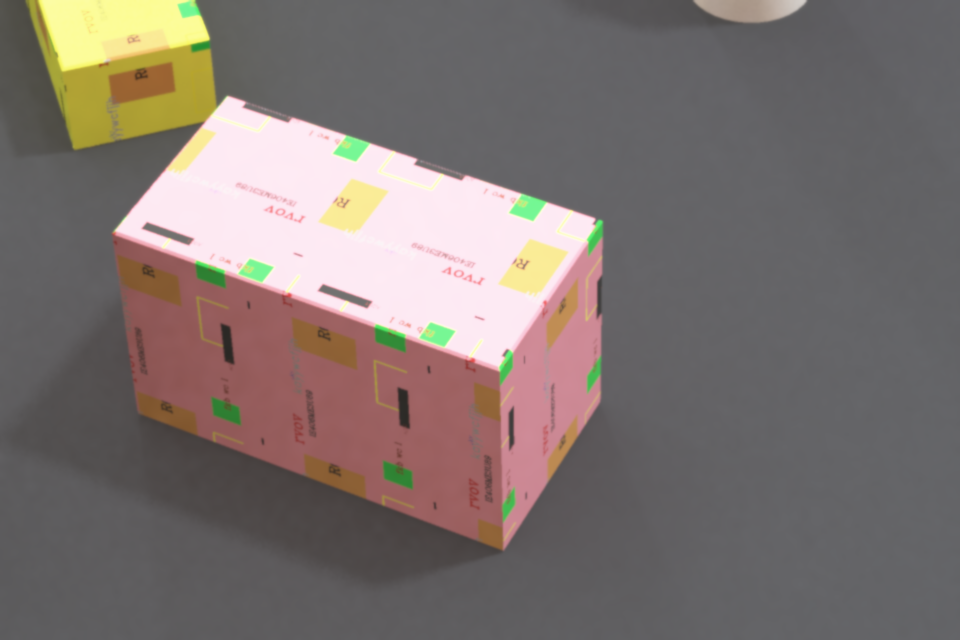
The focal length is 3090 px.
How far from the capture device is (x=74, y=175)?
1018mm

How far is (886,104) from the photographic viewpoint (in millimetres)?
1035

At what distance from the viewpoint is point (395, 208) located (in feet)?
2.924

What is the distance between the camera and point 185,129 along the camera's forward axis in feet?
3.388

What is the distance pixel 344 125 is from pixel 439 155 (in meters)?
0.035

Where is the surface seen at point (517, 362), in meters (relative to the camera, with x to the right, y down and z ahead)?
(0.010, 0.012, 0.858)

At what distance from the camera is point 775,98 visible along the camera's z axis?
1038 mm

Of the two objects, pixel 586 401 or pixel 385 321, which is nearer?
pixel 385 321

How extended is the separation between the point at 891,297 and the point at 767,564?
0.386ft

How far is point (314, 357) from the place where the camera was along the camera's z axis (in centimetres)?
88.2

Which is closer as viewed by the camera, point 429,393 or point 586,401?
point 429,393

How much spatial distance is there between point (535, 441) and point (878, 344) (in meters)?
0.127

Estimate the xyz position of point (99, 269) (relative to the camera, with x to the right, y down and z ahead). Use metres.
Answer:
(-0.122, -0.016, 0.987)

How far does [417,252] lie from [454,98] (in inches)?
6.77

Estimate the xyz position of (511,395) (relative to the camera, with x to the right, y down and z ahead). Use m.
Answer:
(0.009, 0.021, 0.862)

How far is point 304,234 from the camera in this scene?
0.885 metres

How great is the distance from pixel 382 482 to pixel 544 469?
48 millimetres

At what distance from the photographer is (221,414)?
922 mm

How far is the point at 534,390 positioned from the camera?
34.63 inches

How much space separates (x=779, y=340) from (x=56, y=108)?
26.2 centimetres
